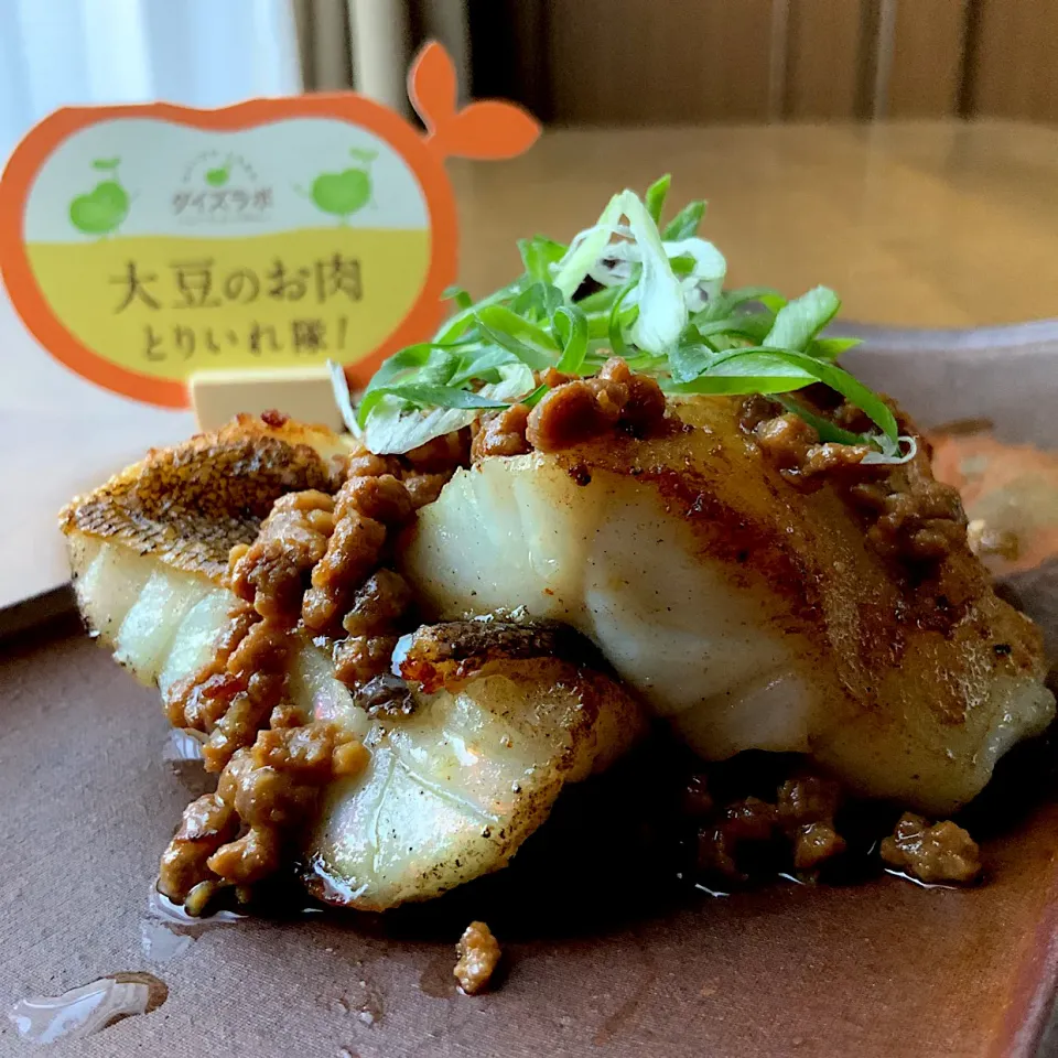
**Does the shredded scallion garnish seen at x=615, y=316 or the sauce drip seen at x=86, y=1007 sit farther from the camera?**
shredded scallion garnish

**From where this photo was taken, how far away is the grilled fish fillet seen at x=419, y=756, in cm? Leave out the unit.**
16.8

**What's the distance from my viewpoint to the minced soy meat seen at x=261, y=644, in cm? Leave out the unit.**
18.0

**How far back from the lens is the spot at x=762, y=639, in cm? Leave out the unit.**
17.0

